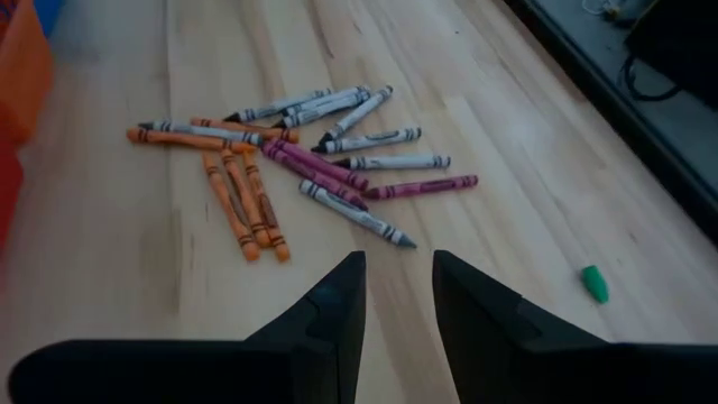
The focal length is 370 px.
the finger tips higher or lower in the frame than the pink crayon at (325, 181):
lower
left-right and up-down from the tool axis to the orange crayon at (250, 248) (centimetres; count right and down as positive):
[-8.0, 4.9]
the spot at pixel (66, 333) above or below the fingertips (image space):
below
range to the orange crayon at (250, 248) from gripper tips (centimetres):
14.1
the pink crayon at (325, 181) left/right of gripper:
left
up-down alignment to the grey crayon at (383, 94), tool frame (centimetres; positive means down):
-3.2
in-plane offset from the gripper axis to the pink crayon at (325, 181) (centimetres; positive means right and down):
[-3.7, 2.1]
